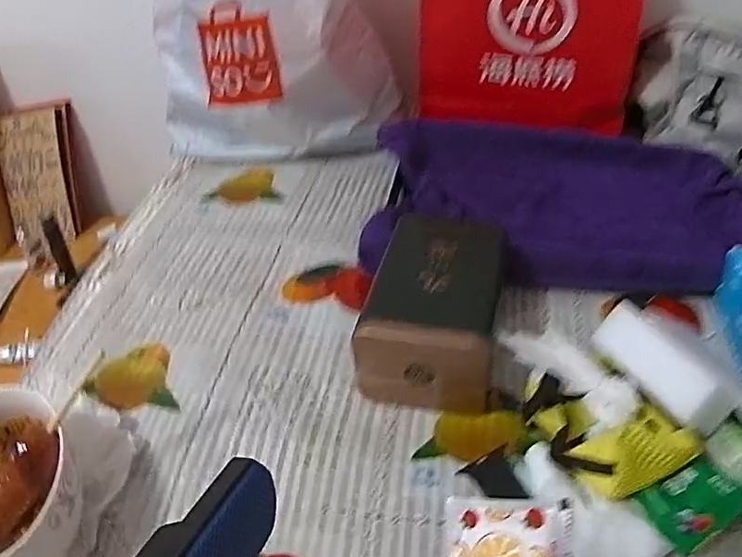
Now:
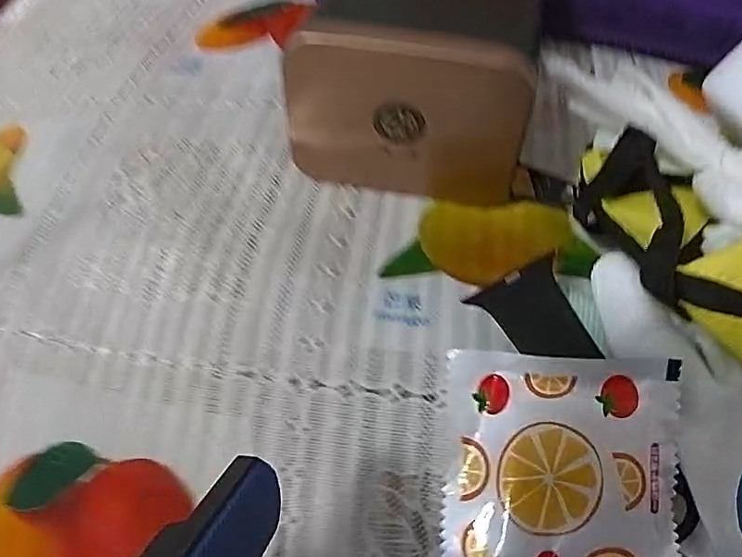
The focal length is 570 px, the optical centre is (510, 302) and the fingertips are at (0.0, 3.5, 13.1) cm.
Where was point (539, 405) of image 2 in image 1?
[493, 523]
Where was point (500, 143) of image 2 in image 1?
[477, 382]
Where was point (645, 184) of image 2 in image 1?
[557, 402]
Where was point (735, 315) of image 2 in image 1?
[600, 473]
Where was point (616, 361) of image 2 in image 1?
[535, 500]
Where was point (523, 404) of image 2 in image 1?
[485, 523]
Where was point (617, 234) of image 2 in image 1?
[541, 431]
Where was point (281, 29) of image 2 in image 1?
[339, 289]
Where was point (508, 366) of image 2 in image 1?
[478, 505]
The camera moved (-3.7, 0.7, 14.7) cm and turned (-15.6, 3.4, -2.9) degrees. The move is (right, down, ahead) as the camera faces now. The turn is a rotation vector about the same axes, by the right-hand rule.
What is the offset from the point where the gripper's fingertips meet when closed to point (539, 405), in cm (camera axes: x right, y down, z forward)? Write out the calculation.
Match in image 1: (493, 523)
Lens distortion: small
With the camera's turn undone = (493, 523) rotated by (15.6, -3.4, 2.9) degrees = (454, 356)
Shift in x = 454 - 539 = -85 px
Pixels from centre = 454 - 510 = -56 px
Depth = (focal length · move right - pixels from centre · move ahead) / shift = (570 · (-3.7) - (-56) · 14.7) / (-85) = (-2109 - (-823.2)) / (-85) = -1285.8 / (-85) = 15.1 cm
Right of the camera = (x - centre x) · depth / focal length = (539 - 510) · 15.1 / 570 = 0.8 cm
Down from the camera = (y - centre y) · depth / focal length = (405 - 302) · 15.1 / 570 = 2.7 cm
From the fingertips = (right, down, depth) - fingertips = (0.8, 2.7, 15.1) - (0.0, 3.5, 13.1) = (0.8, -0.8, 2.0) cm
Would the fingertips close on that exact spot? no
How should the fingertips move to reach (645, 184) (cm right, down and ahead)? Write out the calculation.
Match in image 1: (557, 402)
Lens distortion: small
With the camera's turn undone = (557, 402) rotated by (15.6, -3.4, 2.9) degrees = (521, 247)
Shift in x = 521 - 645 = -124 px
Pixels from centre = 521 - 510 = 11 px
Depth = (focal length · move right - pixels from centre · move ahead) / shift = (570 · (-3.7) - 11 · 14.7) / (-124) = (-2109 - 161.7) / (-124) = -2270.7 / (-124) = 18.3 cm
Right of the camera ≈ 4.5 cm
Down from the camera ≈ -3.9 cm
From the fingertips = (right, down, depth) - fingertips = (4.5, -3.9, 18.3) - (0.0, 3.5, 13.1) = (4.5, -7.4, 5.2) cm
Would the fingertips close on that exact spot? no
